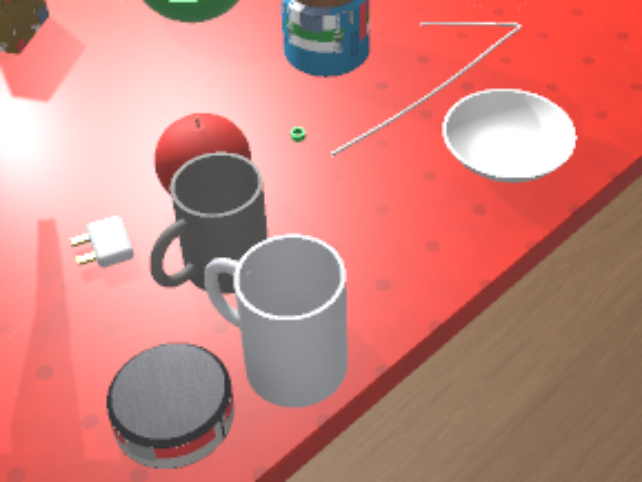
measured depth of the bowl located at (509, 134) (metres): 0.953
camera depth of pixel (274, 269) (metres): 0.767
farther item, the plug located at (105, 243) vs the can located at (172, 405): plug
distance from the can located at (172, 405) to the bowl located at (509, 134) (metres): 0.407
distance from camera to pixel (305, 358) (metres): 0.731
lens-to-pixel (218, 143) distance (metres): 0.861
estimated 3D distance, the plug located at (105, 243) to pixel (554, 107) (metres): 0.410
